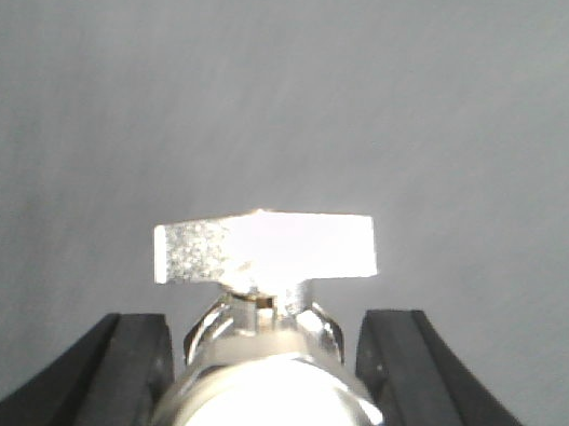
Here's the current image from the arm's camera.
Query: Check: point (382, 406) nearer than 0.22 m to camera?
Result: Yes
Query: What's the range from the camera to the shiny metal valve seen at (263, 245) in meters? Round it. Just the number.
Result: 0.11
Query: Which object has the greater depth, point (482, 265) or point (253, 369)?
Result: point (482, 265)
